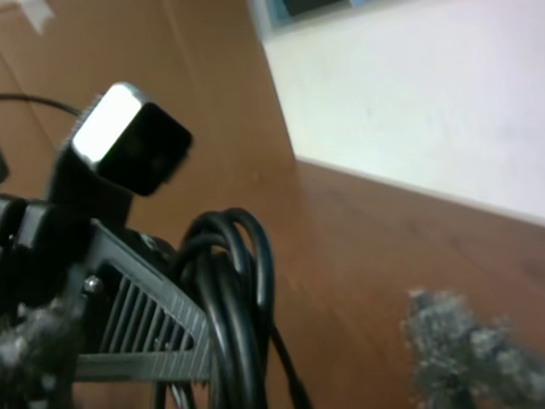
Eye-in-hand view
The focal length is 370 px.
The estimated depth of point (496, 49) from the camera is 53.8 centimetres.
The photo places point (2, 170) at a depth of 18.9 centimetres.
Point (144, 280) has a depth from the camera of 13.5 centimetres.
Subtracting the depth of point (147, 291) from that of point (47, 122) gives 65.8 centimetres.
From the viewpoint of this photo, point (316, 264) is 66.0 centimetres away.
A straight line from point (26, 150) to point (316, 264) would be 68.9 centimetres long.
The depth of point (26, 150) is 78.7 centimetres.
